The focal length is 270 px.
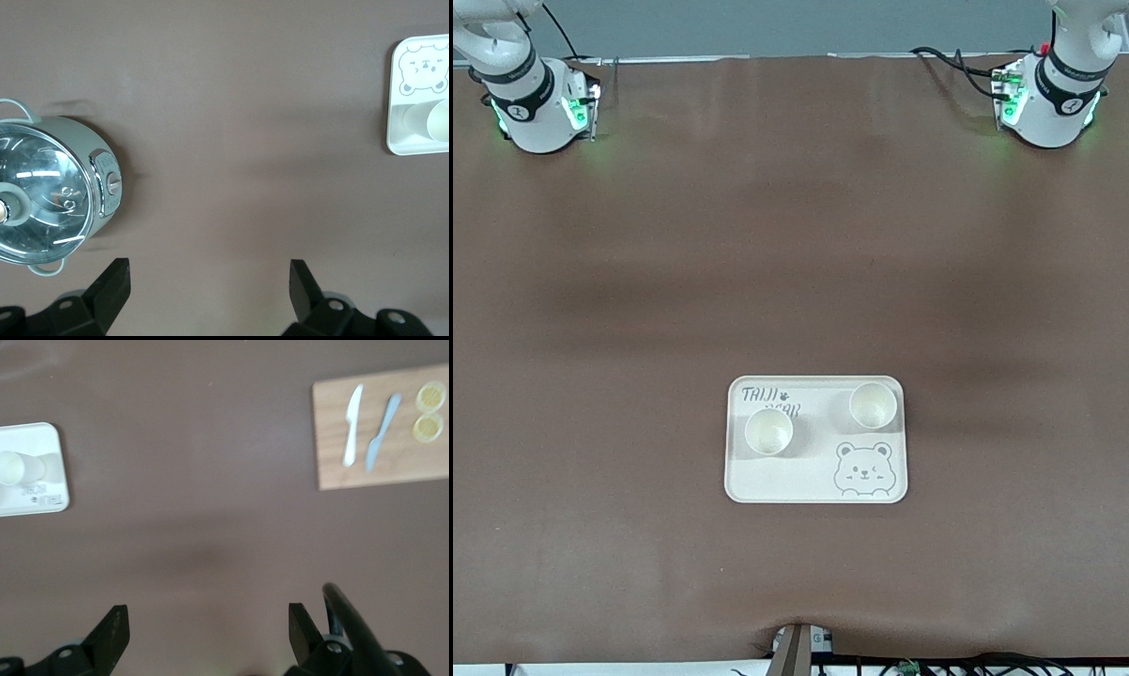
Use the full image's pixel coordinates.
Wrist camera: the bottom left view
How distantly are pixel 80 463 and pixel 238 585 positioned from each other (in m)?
0.498

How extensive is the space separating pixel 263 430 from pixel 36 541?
647mm

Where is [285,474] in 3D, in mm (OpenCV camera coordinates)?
(139, -81, 641)

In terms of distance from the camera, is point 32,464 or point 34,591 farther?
point 34,591

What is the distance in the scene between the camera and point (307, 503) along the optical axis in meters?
0.646

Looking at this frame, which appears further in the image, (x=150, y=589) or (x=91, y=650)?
(x=150, y=589)

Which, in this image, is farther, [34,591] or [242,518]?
[34,591]

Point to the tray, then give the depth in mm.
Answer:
(42, 499), 687 mm

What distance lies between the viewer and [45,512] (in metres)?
0.691

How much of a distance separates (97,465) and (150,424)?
167 millimetres

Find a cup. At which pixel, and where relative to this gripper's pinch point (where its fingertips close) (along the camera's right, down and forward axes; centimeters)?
(13, 469), offset (-48.6, -15.3, 46.2)

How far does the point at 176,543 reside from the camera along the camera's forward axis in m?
0.682

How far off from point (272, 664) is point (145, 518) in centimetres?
50.7

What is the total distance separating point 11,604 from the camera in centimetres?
73.8

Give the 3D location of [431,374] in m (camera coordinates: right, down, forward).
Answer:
(0.441, -0.292, 0.580)

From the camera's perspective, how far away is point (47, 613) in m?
0.734

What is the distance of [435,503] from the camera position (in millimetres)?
625

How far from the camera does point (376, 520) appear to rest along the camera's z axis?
64.0cm

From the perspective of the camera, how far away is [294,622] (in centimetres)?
13.7
